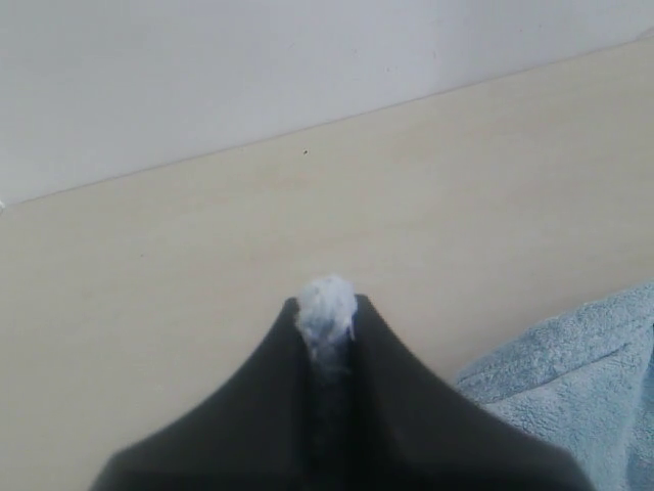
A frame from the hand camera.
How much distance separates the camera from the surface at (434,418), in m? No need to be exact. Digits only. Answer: 0.07
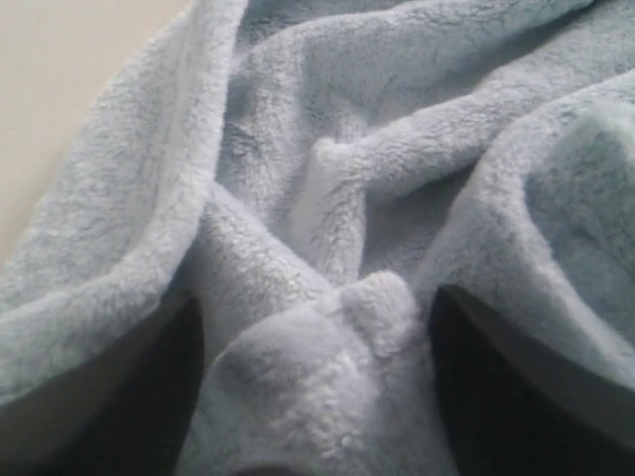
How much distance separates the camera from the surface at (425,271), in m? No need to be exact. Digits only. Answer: 0.12
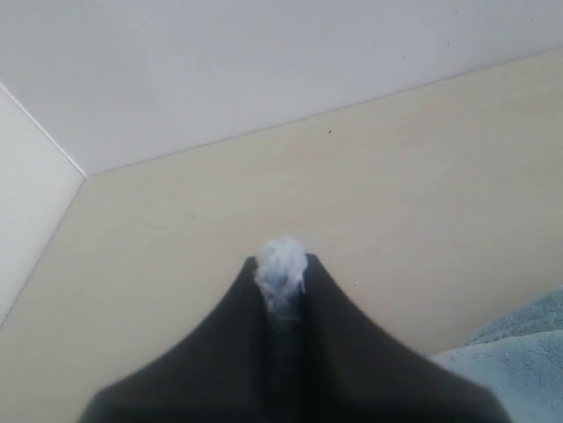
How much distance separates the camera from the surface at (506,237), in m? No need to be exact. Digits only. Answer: 0.36
